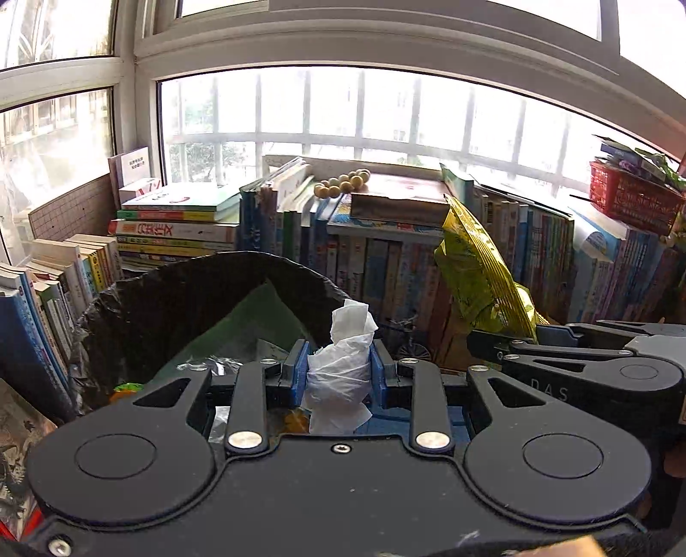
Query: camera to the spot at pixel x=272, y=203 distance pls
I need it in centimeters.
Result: It's 45.0 cm away.
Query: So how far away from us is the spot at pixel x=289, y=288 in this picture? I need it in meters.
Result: It's 0.360 m away.
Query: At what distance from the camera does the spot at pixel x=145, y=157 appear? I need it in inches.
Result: The depth is 25.6 in.
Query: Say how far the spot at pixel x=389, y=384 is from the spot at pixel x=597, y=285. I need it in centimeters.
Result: 54.8 cm or so.
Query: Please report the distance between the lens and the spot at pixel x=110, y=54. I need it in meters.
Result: 0.481 m from the camera.
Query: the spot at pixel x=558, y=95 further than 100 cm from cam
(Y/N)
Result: N
